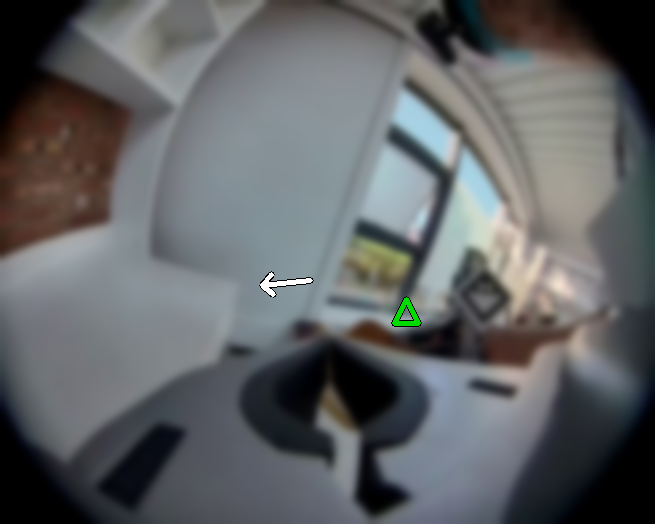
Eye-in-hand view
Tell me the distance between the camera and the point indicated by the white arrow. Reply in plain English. That's 82.3cm.
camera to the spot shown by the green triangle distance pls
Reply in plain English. That's 151.1cm.
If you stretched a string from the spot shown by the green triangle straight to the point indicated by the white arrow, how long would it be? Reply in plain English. About 146.7cm, straight-line.
